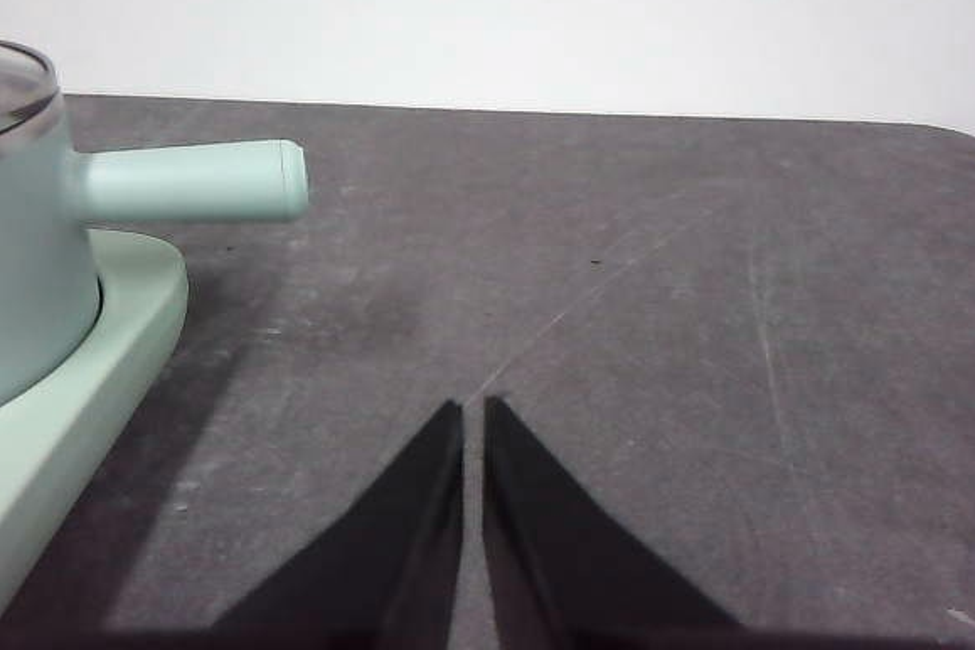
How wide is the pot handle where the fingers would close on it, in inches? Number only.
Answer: 1.1
